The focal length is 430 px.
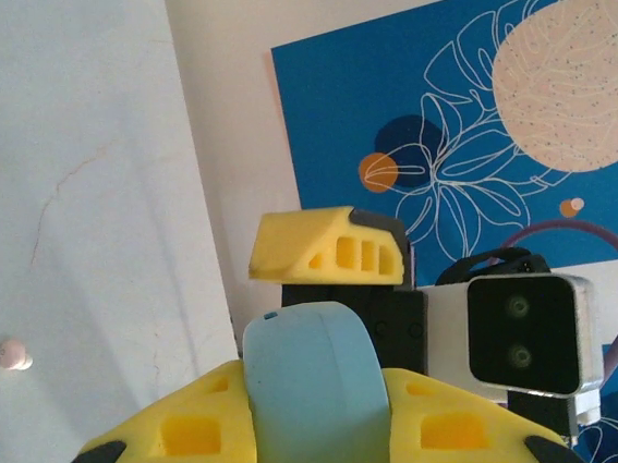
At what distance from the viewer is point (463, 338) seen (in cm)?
17.6

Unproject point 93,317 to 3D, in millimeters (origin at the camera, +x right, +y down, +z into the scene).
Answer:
(-205, 82, 410)

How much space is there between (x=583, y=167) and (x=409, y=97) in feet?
0.886

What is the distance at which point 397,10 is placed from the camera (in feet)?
2.080

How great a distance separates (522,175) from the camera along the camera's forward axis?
2.038 feet

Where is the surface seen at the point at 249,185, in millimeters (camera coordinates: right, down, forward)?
(-100, -77, 723)

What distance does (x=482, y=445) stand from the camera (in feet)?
0.221

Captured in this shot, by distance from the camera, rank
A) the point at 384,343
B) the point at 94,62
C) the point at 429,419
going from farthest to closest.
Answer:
the point at 94,62 > the point at 384,343 > the point at 429,419

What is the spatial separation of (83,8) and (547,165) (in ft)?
2.060

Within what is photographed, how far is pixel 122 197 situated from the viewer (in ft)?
1.572

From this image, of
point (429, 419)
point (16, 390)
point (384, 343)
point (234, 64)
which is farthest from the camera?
point (234, 64)

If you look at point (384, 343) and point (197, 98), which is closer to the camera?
point (384, 343)

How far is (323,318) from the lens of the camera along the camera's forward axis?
88 mm

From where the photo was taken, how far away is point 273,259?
0.440 ft

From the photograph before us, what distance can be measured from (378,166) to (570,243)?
30.5 centimetres

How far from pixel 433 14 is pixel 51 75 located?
509 millimetres

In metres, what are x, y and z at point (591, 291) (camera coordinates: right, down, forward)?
(0.101, 0.021, 0.149)

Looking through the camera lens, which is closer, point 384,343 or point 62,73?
point 384,343

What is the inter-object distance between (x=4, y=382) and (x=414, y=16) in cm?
65.5

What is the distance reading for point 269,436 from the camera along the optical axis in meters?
0.072

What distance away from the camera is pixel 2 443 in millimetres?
311

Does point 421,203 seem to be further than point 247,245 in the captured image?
No
